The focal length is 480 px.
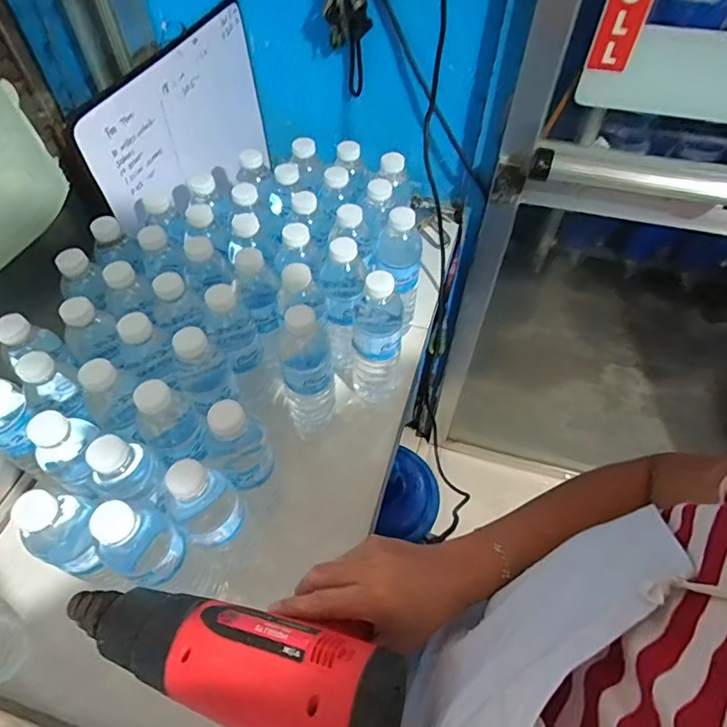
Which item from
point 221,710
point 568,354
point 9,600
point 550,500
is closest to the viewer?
point 221,710

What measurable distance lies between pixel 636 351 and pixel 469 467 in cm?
86.0

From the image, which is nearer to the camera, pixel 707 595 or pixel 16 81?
pixel 707 595

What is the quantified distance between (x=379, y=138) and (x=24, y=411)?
0.702m

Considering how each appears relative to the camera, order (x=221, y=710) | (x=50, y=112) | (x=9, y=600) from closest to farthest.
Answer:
1. (x=221, y=710)
2. (x=9, y=600)
3. (x=50, y=112)

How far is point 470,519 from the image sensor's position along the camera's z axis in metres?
1.522

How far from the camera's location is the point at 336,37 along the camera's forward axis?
74.0cm

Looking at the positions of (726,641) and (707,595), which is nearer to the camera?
(726,641)

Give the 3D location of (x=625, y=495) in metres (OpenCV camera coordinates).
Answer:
(0.220, 0.111, 0.409)

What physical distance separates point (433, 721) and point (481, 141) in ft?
2.578

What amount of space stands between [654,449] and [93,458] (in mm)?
1778

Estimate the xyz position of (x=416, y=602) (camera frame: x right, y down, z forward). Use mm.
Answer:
(38, 172, 344)

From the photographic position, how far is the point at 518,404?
174.7 centimetres

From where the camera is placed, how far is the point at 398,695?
0.295 metres

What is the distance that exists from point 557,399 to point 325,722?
5.479 ft

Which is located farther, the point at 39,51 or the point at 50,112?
the point at 50,112

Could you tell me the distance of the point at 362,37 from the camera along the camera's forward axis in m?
0.740

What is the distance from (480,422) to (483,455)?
0.596 feet

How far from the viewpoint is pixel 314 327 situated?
50.4 cm

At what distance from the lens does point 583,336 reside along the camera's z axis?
1918mm

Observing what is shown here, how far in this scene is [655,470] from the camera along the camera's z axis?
16.41 inches

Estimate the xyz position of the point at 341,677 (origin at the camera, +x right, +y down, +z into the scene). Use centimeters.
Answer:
(-1.3, 18.7, 28.1)

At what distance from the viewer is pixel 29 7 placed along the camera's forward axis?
65.0 centimetres
